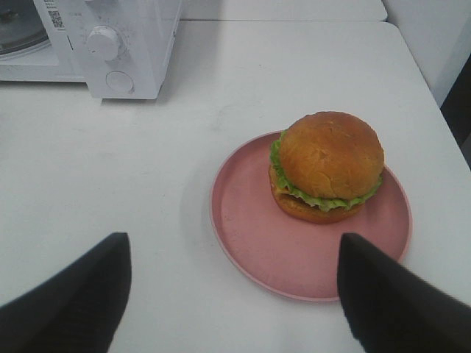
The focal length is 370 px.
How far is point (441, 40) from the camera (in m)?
0.534
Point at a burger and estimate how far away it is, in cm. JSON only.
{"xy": [327, 158], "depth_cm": 33.8}
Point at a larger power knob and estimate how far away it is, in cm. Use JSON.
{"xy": [105, 44], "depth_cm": 43.4}
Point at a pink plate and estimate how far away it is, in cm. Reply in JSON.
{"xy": [288, 254], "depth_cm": 37.3}
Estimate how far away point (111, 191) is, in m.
0.432
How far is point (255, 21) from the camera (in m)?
0.688
